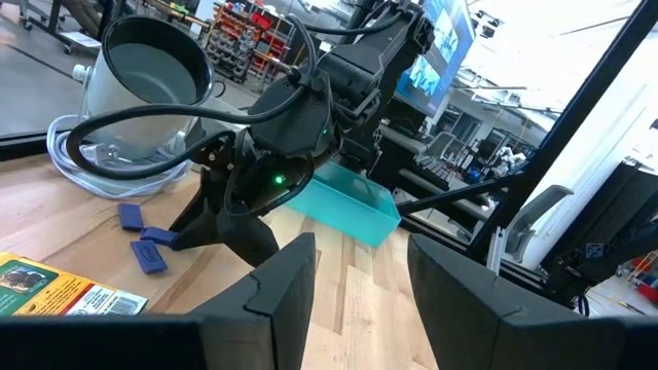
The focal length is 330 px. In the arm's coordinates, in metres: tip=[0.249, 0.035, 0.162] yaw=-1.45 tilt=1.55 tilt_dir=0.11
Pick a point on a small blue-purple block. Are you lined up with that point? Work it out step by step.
Small blue-purple block: at (154, 234)
Where the gripper would land if lowered vertically: below the picture
Gap right in the picture ≈ -0.116 m
Gap up in the picture ≈ 0.187 m
Picture right, in the arm's axes = (cos(yaw), sin(yaw)) = (cos(-1.45), sin(-1.45)) = (0.121, -0.993)
Picture up, in the arm's axes = (-sin(yaw), cos(yaw)) = (0.993, 0.121)
Move = gap right × picture right + gap up × picture up = -0.116 × (0.121, -0.993) + 0.187 × (0.993, 0.121) = (0.172, 0.138) m
New position = tip + move = (0.249, 0.035) + (0.172, 0.138) = (0.421, 0.173) m
Distance to move = √(0.172² + 0.138²) = 0.221 m
Lined up (within 0.02 m)? 0.221 ≥ 0.02, so no
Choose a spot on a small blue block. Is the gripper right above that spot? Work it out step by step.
Small blue block: at (151, 262)
Where the gripper would land if lowered vertically: below the picture
Gap right in the picture ≈ -0.101 m
Gap up in the picture ≈ 0.153 m
Picture right, in the arm's axes = (cos(yaw), sin(yaw)) = (cos(-1.45), sin(-1.45)) = (0.121, -0.993)
Picture up, in the arm's axes = (-sin(yaw), cos(yaw)) = (0.993, 0.121)
Move = gap right × picture right + gap up × picture up = -0.101 × (0.121, -0.993) + 0.153 × (0.993, 0.121) = (0.140, 0.119) m
New position = tip + move = (0.249, 0.035) + (0.140, 0.119) = (0.389, 0.154) m
Distance to move = √(0.140² + 0.119²) = 0.184 m
Lined up (within 0.02 m)? 0.184 ≥ 0.02, so no
